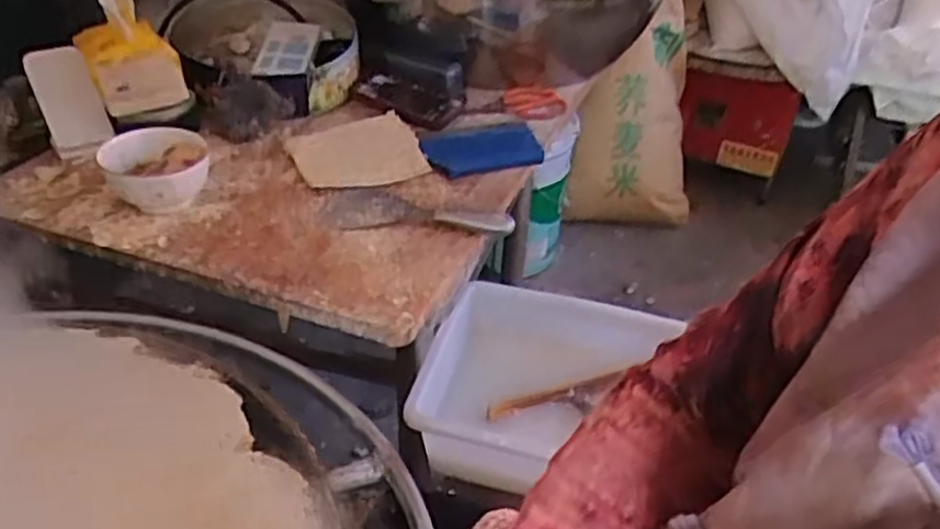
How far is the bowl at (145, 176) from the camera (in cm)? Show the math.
Opposite edges: (95, 160), (210, 160)
Actual size: about 13.3 cm
Size in the image = 210 - 95 = 115 px
Focal length: about 770 px
Depth = focal length * actual size / size in the image = 770 * 13.3 / 115 = 89.1 cm
